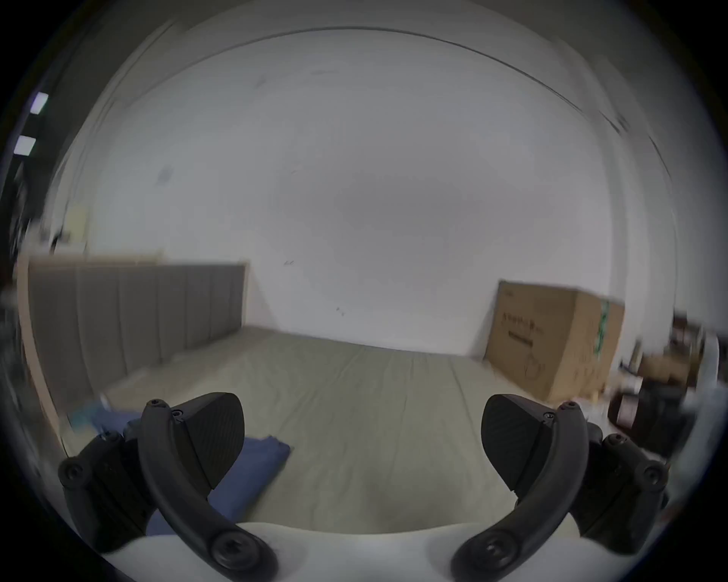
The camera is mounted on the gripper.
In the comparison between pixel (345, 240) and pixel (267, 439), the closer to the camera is pixel (267, 439).
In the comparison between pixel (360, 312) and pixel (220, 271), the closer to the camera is pixel (220, 271).
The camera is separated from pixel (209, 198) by 1136 millimeters.
